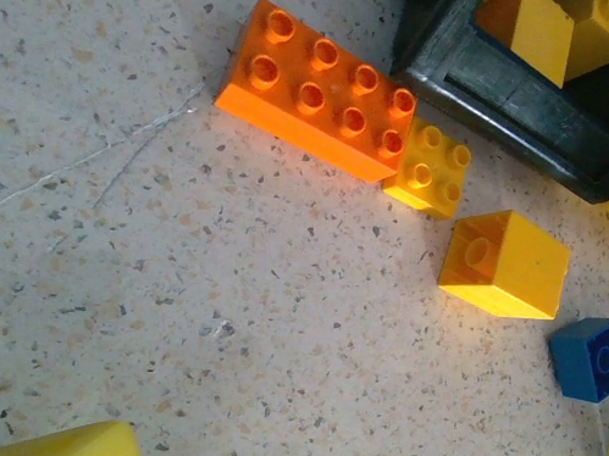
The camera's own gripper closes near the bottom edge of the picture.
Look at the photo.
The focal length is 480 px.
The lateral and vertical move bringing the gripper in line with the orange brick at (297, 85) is 0.9 inches to the left and 2.3 inches up.
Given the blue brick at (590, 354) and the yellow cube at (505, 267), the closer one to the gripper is the yellow cube.
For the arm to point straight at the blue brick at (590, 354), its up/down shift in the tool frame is 2.5 inches down.
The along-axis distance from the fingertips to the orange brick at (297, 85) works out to 3.6 inches.
